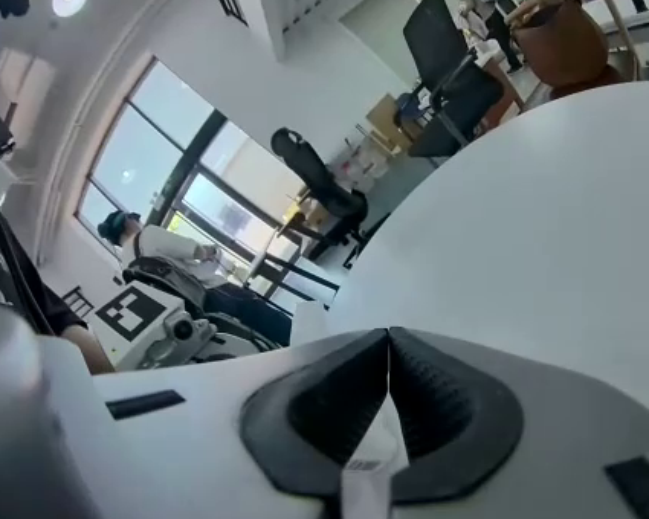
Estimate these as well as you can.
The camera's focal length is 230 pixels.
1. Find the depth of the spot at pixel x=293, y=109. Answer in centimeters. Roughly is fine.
Around 328 cm.
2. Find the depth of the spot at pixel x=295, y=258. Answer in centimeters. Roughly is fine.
Around 408 cm.
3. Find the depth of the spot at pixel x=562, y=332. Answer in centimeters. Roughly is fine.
Around 9 cm.
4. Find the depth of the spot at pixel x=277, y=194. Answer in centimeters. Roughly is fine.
Around 401 cm.
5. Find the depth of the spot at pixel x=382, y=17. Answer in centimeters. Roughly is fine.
Around 262 cm.
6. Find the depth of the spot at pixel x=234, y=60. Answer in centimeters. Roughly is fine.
Around 292 cm.
